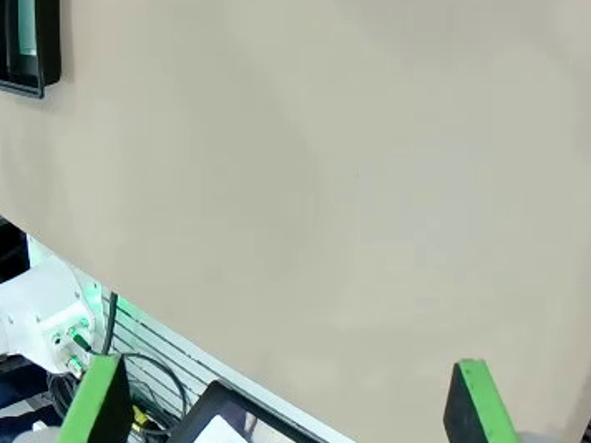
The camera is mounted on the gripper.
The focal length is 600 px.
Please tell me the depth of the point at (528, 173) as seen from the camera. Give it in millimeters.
290 millimeters.
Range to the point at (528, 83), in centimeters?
27.5 centimeters.
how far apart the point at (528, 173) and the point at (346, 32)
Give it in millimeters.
132 millimeters.
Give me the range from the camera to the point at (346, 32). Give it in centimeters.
33.3 centimeters.
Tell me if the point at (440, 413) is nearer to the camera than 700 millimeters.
Yes.
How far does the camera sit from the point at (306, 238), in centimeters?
40.0 centimeters.
